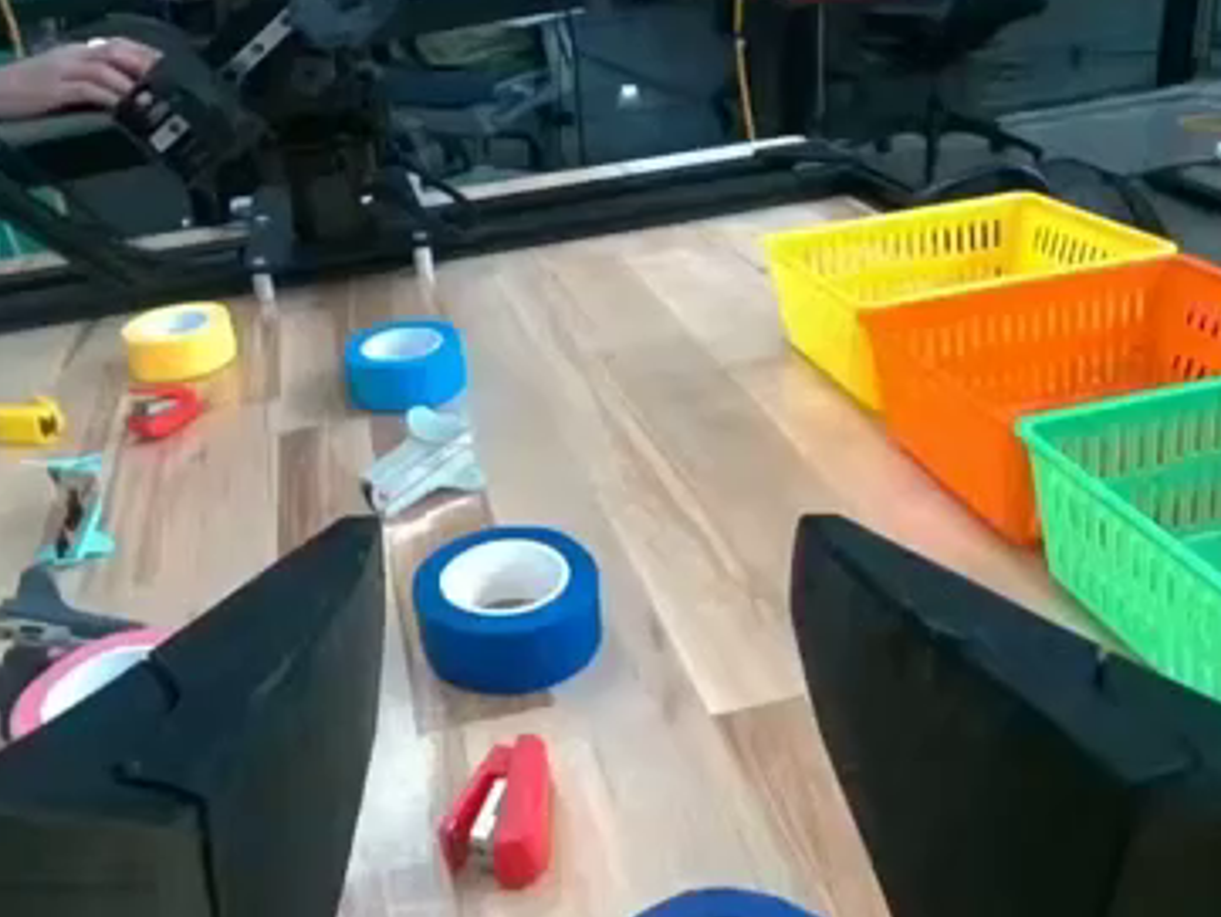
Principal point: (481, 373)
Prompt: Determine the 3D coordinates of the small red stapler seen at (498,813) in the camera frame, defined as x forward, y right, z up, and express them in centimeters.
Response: (28.5, -0.1, -11.6)

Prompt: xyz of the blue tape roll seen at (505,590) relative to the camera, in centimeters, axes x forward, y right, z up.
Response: (36.8, 0.0, -7.4)

